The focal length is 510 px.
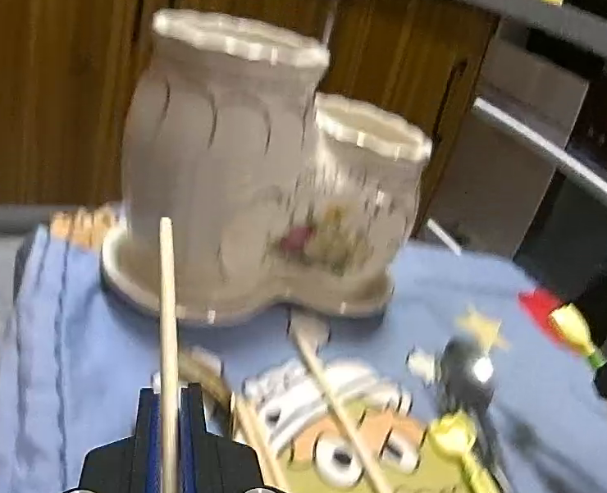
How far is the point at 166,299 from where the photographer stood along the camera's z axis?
0.147m

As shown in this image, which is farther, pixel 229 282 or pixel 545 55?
pixel 545 55

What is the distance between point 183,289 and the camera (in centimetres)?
24.9

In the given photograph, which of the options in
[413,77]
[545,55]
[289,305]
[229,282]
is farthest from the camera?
[413,77]

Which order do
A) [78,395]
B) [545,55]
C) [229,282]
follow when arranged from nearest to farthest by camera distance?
[78,395]
[229,282]
[545,55]

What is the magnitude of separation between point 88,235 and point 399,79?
76.8cm

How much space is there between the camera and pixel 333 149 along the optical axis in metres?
0.256

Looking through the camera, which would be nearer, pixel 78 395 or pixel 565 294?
pixel 78 395

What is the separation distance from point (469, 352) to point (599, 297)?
0.393 m

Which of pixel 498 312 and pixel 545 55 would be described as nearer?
pixel 498 312

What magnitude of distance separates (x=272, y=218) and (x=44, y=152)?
36.95 inches

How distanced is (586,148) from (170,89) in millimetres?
591

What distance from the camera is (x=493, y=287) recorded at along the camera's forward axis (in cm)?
42.3

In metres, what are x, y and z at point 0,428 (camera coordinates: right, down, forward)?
(-0.124, 0.077, 0.175)

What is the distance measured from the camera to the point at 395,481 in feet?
0.738

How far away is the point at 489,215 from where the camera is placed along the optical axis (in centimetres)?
74.6

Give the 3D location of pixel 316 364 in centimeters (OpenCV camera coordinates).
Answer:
(0.8, 6.4, 27.3)

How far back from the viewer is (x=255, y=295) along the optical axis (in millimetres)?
272

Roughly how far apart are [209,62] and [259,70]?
20 mm

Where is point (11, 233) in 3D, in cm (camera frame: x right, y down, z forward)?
(-68.1, -3.9, 105.3)

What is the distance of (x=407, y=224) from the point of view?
11.13 inches

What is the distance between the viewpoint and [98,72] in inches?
37.04

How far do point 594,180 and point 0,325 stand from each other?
100.7 centimetres
